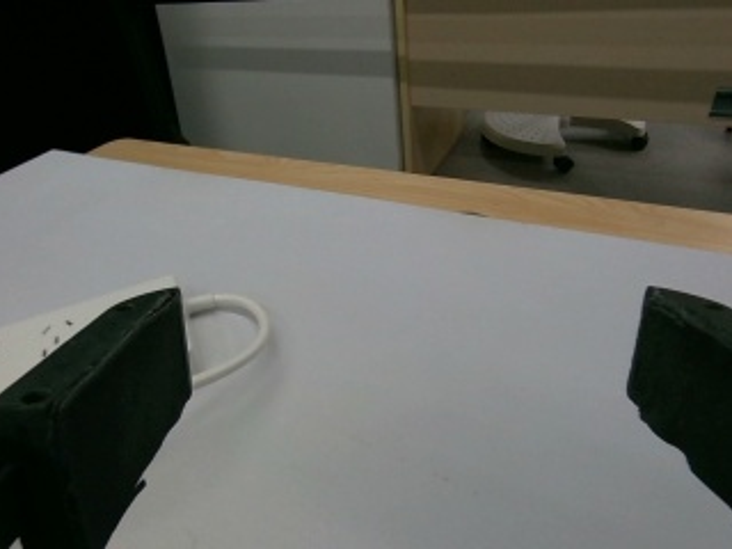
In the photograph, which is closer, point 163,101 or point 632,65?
point 632,65

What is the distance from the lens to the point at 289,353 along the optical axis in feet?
1.021

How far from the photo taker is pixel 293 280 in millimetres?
372

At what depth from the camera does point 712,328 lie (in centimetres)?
7.5

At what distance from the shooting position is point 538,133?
5.676 ft

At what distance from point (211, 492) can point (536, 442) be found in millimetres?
160

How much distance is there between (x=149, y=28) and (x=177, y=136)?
0.287 metres

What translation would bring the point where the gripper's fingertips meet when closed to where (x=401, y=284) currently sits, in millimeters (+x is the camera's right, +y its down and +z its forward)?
(17, 1, 243)

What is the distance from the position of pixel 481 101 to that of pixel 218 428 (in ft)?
4.337

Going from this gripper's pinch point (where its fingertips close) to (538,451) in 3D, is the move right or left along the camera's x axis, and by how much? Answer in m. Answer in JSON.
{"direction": "right", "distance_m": 0.075}

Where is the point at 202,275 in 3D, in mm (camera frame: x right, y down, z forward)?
(-128, 1, 388)

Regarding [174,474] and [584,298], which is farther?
[584,298]

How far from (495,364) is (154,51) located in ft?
4.506

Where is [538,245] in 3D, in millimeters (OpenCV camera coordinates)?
(131, -22, 379)

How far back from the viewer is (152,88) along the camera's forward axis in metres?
1.324

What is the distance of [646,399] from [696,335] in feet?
0.058

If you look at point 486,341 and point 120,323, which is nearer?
point 120,323

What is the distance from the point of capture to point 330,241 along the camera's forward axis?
1.343 ft

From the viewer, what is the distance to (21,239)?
46.3 cm

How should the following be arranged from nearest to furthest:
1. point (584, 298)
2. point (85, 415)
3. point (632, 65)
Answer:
point (85, 415) → point (584, 298) → point (632, 65)

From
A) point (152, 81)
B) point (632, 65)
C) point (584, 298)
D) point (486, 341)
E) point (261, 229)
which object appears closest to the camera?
point (486, 341)

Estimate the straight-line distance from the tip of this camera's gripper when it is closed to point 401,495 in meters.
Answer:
0.152

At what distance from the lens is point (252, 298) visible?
0.358 meters

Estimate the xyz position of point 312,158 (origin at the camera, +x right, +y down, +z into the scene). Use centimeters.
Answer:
(-17.8, -38.2, 164.6)

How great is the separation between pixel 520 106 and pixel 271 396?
50.89 inches

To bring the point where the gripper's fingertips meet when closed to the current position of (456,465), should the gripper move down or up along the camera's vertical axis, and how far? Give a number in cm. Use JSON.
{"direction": "down", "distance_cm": 8.6}

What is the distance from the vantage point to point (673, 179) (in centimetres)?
157.4
